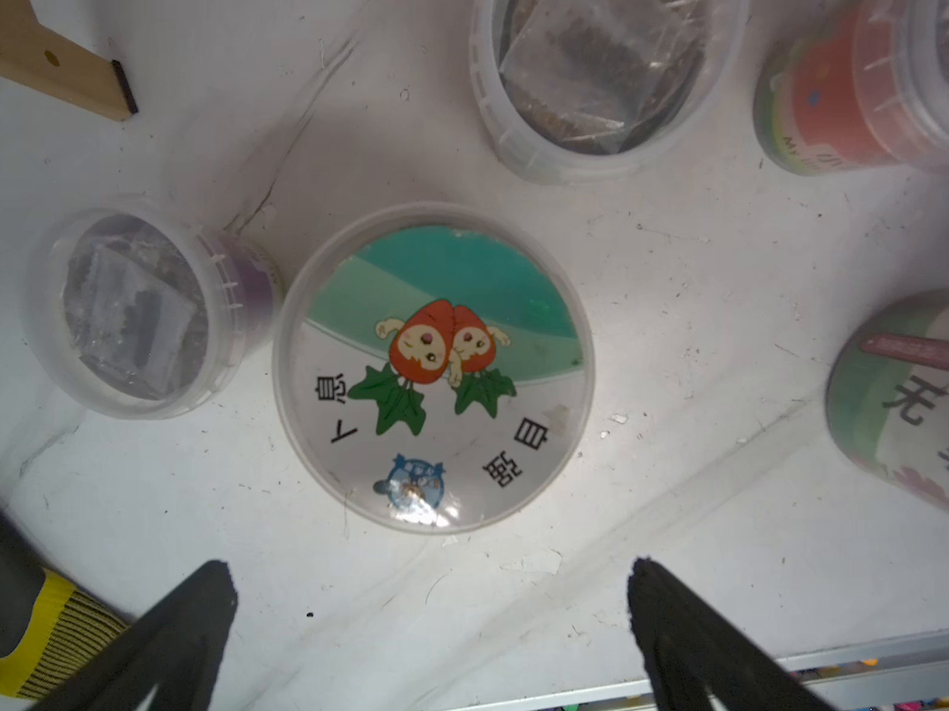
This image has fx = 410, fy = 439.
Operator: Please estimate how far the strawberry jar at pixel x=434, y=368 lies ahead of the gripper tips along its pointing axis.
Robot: About 2.9cm.
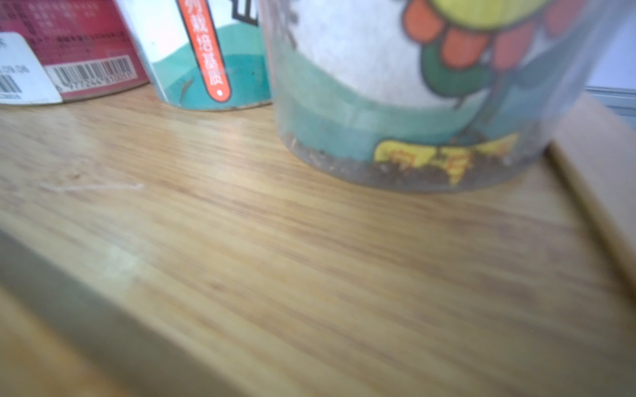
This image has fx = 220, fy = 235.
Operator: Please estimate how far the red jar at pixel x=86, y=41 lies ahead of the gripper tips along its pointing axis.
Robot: About 5.5cm.
